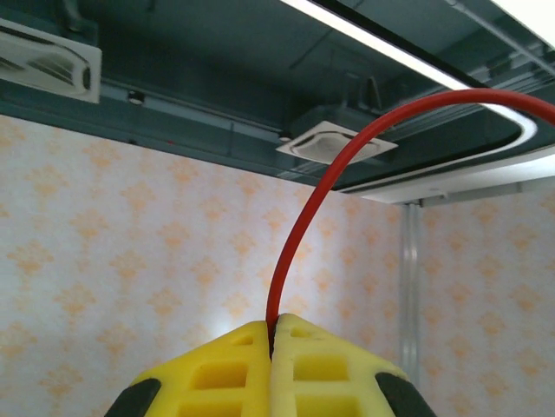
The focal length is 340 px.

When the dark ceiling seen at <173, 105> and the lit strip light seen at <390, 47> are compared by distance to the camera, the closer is the lit strip light.
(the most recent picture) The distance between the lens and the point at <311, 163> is 4.1 meters.
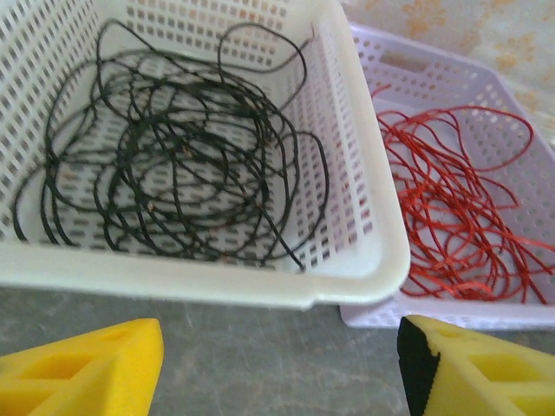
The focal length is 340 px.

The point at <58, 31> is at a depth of 0.3 meters.
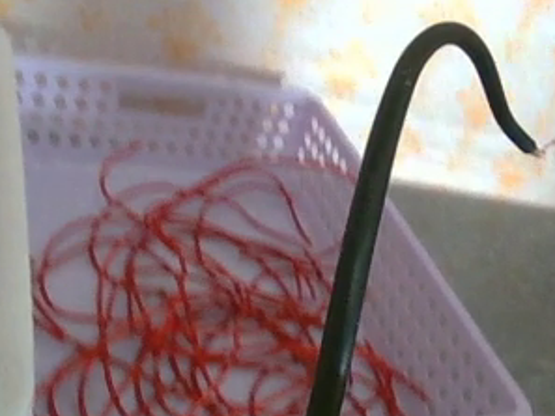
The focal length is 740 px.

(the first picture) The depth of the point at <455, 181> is 3.6 meters.
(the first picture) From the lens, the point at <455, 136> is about 3.2 meters away.
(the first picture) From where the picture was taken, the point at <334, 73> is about 3.3 meters away.
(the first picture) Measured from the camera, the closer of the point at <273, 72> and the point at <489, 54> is the point at <489, 54>.
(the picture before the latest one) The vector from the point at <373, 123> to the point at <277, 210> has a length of 0.1 meters.
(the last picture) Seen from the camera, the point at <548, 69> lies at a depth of 0.7 meters.
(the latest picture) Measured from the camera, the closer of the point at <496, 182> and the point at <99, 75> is the point at <99, 75>.
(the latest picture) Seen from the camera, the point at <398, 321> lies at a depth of 0.5 meters.
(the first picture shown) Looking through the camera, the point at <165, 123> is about 3.4 meters away.
